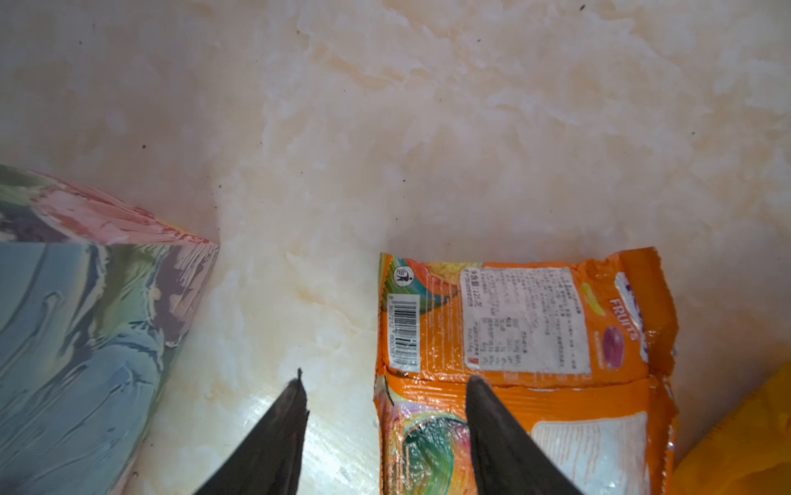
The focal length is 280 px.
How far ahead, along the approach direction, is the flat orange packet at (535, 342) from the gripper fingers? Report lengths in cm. About 4 cm
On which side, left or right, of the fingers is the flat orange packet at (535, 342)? Right
